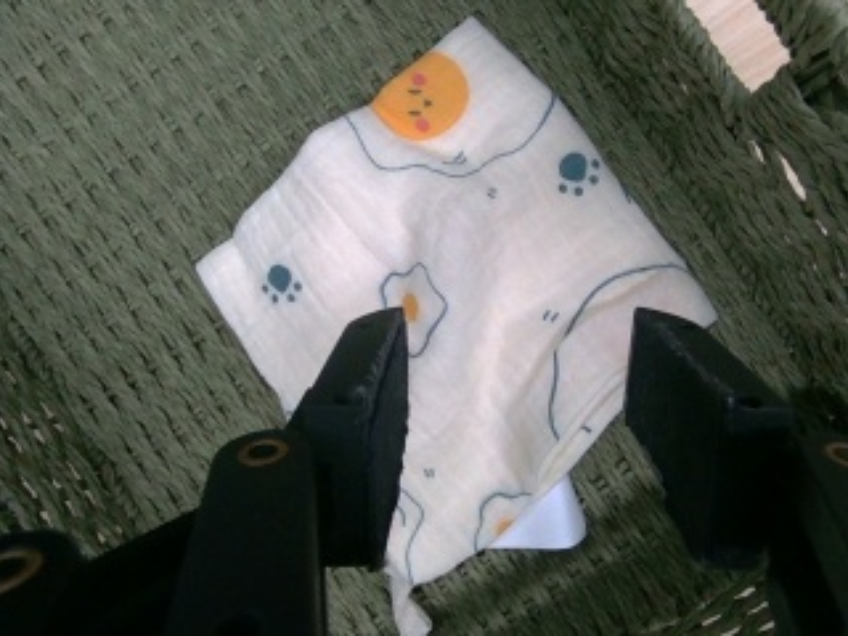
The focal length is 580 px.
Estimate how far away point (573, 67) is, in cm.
21.7
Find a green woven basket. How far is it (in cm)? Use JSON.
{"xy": [115, 115], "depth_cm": 22.8}
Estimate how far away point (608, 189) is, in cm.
20.5
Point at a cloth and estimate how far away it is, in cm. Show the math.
Position in the image: (446, 210)
Edge pixels: (308, 141), (563, 473)
Size in the image = sqrt((563 - 308)**2 + (473 - 141)**2) = 419 px
Real size ~ 14.5 cm
Depth = focal length * real size / size in the image = 580 * 14.5 / 419 = 20.1 cm
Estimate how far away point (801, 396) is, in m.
0.216
